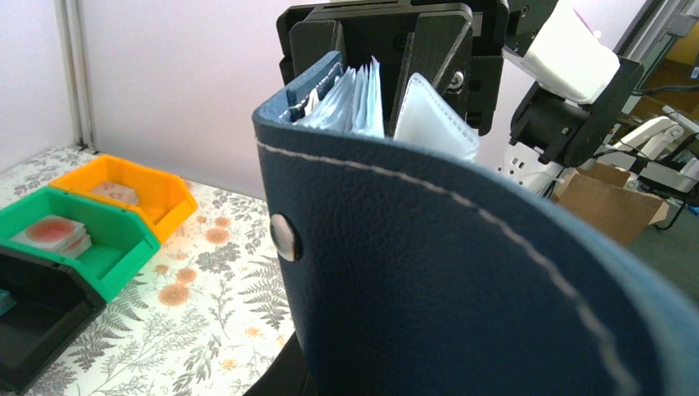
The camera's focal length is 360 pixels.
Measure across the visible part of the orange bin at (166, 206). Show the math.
Real size ≈ 18.3 cm
Edge pixels: (84, 166), (186, 217)
Size in pixels = √((186 - 84)² + (217 - 166)²) = 114 px
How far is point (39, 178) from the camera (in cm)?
64.5
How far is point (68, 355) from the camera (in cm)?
42.0
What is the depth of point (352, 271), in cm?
5.6
